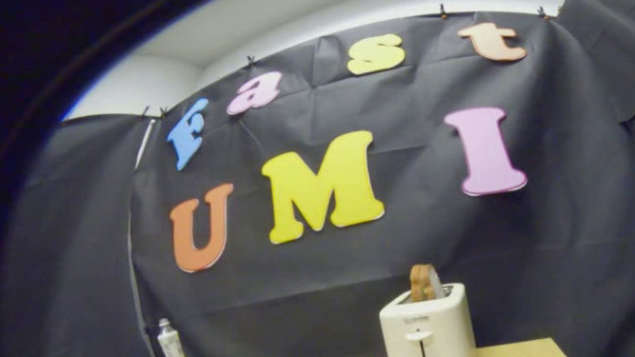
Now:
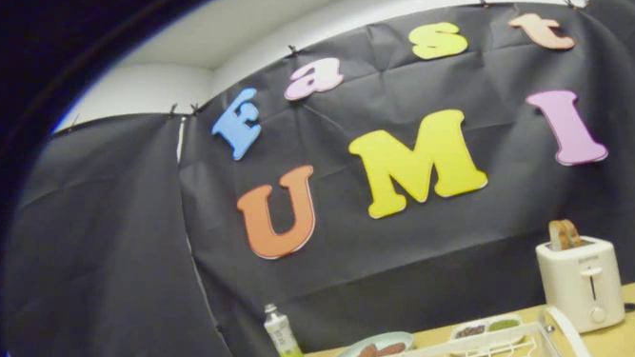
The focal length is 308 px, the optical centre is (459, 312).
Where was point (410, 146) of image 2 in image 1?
[315, 170]
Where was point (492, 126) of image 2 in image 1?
[402, 149]
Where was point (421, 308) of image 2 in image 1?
[308, 341]
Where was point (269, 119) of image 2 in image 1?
[211, 132]
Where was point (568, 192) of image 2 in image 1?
[471, 228]
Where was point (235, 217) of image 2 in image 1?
[168, 227]
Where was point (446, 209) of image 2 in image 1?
[340, 240]
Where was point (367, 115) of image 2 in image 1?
[285, 135]
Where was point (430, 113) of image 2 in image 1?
[341, 135]
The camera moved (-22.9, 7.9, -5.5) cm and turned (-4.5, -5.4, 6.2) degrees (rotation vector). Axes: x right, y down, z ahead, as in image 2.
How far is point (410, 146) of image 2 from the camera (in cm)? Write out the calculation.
Same point in image 1: (315, 170)
Lens distortion: too large to triangulate
Estimated depth: about 72.5 cm
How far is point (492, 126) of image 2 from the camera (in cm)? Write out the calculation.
Same point in image 1: (402, 149)
Lens distortion: too large to triangulate
Estimated depth: about 69.3 cm
